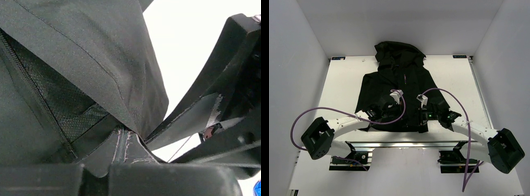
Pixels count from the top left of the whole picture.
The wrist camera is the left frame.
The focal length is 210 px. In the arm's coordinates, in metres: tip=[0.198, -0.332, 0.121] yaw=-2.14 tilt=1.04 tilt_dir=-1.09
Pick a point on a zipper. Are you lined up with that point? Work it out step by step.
Zipper: at (28, 79)
Spot straight below the gripper: (68, 119)
Offset right in the image ~ -0.041 m
Offset up in the image ~ 0.042 m
Image right, in the arm's axes = (cos(yaw), sin(yaw)) = (cos(-2.14), sin(-2.14)) = (-0.539, -0.842)
Image up, in the arm's axes = (-sin(yaw), cos(yaw)) = (0.842, -0.539)
Move = offset right * image right + offset up * image up = -0.041 * (-0.539, -0.842) + 0.042 * (0.842, -0.539) = (0.057, 0.012) m
Goal = tip + move = (0.198, -0.332) + (0.057, 0.012) = (0.255, -0.320) m
Length of the move = sqrt(0.057**2 + 0.012**2) = 0.058 m
Lined up (within 0.02 m)? 0.058 >= 0.02, so no
